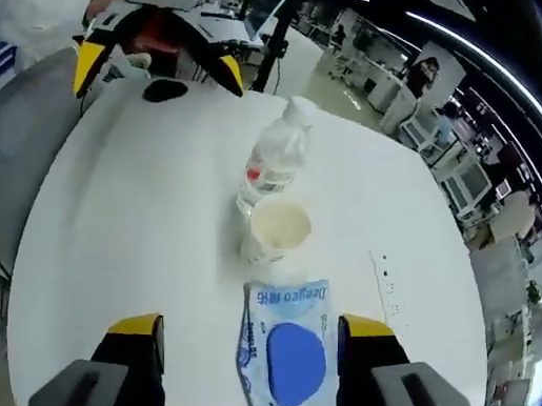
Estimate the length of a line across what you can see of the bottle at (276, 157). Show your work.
Actual size ~ 5.5 cm
Edge pixels: (254, 146), (298, 168)
Apparent size = sqrt((298 - 254)**2 + (168 - 146)**2) = 49 px
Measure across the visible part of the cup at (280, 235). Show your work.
Actual size ~ 5.9 cm
Edge pixels: (248, 225), (302, 242)
Apparent size = sqrt((302 - 248)**2 + (242 - 225)**2) = 57 px
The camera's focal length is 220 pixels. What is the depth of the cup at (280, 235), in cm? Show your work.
Distance = focal length * actual size / apparent size = 220 * 5.9 / 57 = 22.8 cm
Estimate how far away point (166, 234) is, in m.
0.274
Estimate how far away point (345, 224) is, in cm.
37.0
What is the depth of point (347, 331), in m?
0.082
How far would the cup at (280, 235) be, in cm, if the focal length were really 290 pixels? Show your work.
Distance = focal length * actual size / apparent size = 290 * 5.9 / 57 = 30.0 cm
